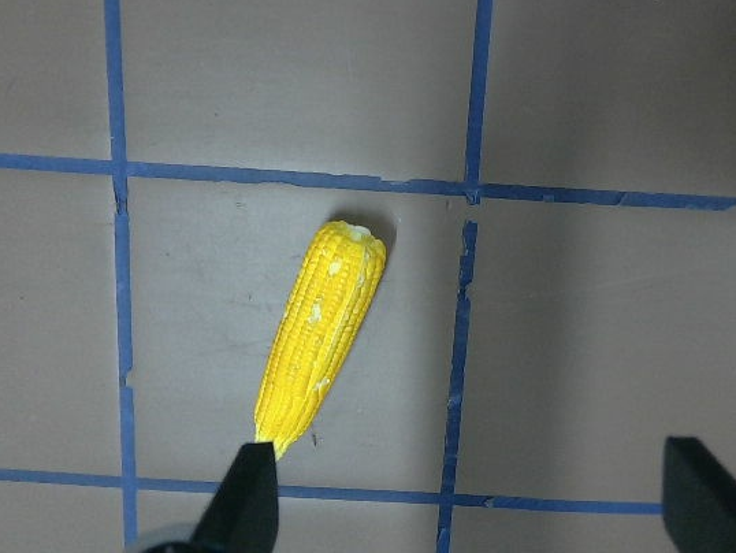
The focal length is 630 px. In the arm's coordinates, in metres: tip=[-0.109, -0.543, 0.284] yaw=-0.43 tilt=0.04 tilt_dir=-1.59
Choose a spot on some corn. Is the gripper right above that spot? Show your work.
Corn: pixel (344, 264)
Where the gripper would land: (429, 247)
Error right in the picture ≈ -0.056 m
Error up in the picture ≈ -0.001 m
Picture right, in the arm's axes = (cos(yaw), sin(yaw)) = (cos(-0.43), sin(-0.43)) = (0.909, -0.417)
Picture up, in the arm's axes = (-sin(yaw), cos(yaw)) = (0.417, 0.909)
Move = error right × picture right + error up × picture up = -0.056 × (0.909, -0.417) + (-0.001) × (0.417, 0.909) = (-0.051, 0.022) m
Target = tip + move = (-0.109, -0.543) + (-0.051, 0.022) = (-0.160, -0.521) m
Length of the move = √((-0.051)² + 0.022²) = 0.056 m
Lined up (within 0.02 m)? 0.056 ≥ 0.02, so no
